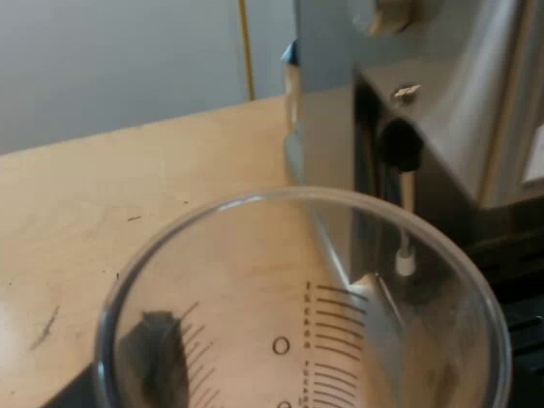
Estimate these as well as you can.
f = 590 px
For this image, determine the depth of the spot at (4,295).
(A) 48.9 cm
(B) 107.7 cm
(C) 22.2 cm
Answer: A
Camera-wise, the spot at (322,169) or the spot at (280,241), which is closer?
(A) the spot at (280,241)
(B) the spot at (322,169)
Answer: A
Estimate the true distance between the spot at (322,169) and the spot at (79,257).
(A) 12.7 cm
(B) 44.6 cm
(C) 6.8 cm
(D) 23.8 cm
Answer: D
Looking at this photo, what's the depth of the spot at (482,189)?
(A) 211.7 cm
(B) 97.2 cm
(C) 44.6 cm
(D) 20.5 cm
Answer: D
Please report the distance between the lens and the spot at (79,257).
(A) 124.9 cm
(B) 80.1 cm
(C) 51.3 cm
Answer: C
